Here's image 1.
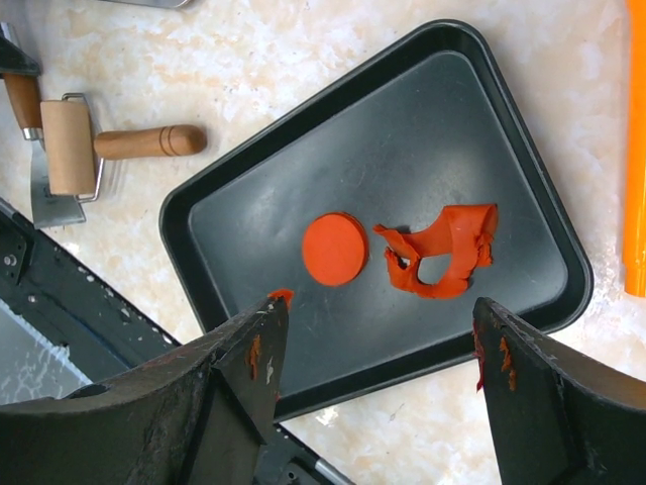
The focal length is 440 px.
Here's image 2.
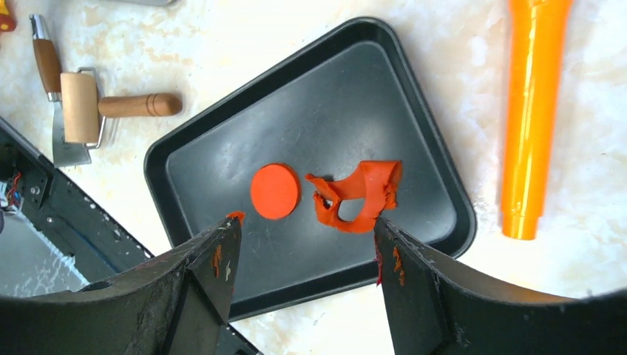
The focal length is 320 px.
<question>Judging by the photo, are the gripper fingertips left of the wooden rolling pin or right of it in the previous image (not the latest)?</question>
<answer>right</answer>
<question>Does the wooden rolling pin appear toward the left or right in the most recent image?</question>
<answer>left</answer>
